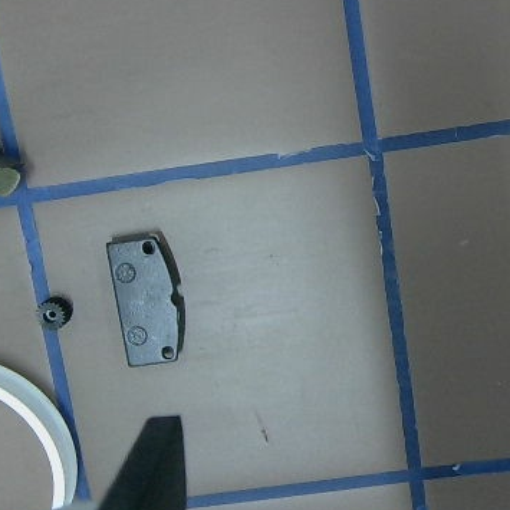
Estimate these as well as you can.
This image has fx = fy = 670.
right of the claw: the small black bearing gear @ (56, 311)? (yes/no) No.
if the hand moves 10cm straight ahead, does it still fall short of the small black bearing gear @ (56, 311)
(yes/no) Yes.
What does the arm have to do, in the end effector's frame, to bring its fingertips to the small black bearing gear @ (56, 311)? Left 20.0cm; down 5.8cm; forward 28.4cm.
